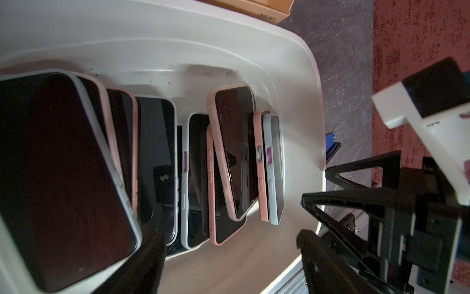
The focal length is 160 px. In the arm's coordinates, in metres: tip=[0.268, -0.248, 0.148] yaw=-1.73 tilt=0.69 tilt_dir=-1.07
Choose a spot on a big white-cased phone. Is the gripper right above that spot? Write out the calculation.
Big white-cased phone: at (64, 177)
Where the gripper would land: (182, 188)
Error right in the picture ≈ -0.091 m
Error up in the picture ≈ 0.026 m
Picture right, in the arm's axes = (cos(yaw), sin(yaw)) = (cos(-1.73), sin(-1.73)) = (-0.159, -0.987)
Picture up, in the arm's axes = (-sin(yaw), cos(yaw)) = (0.987, -0.159)
Move = error right × picture right + error up × picture up = -0.091 × (-0.159, -0.987) + 0.026 × (0.987, -0.159) = (0.040, 0.086) m
New position = tip + move = (0.268, -0.248) + (0.040, 0.086) = (0.308, -0.162) m
Distance to move = √(0.040² + 0.086²) = 0.095 m
Lined up (within 0.02 m)? 0.095 ≥ 0.02, so no
